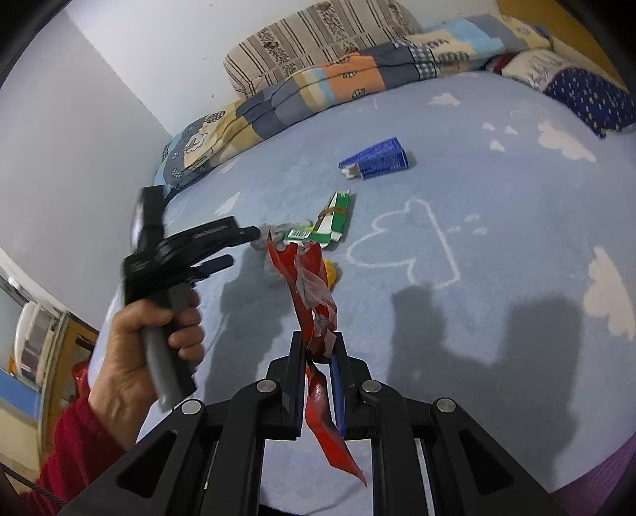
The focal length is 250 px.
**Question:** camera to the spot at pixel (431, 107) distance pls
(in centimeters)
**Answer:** About 40.3 centimeters

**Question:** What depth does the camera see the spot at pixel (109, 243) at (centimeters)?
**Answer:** About 70.5 centimeters

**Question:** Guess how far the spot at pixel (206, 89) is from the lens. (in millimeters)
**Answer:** About 860 millimeters

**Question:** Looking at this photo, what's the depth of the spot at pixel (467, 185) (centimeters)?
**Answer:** About 24.6 centimeters

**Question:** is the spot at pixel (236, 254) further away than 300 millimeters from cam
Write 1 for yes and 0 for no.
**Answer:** 1

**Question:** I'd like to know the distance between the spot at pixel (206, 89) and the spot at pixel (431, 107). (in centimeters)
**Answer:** About 106.3 centimeters

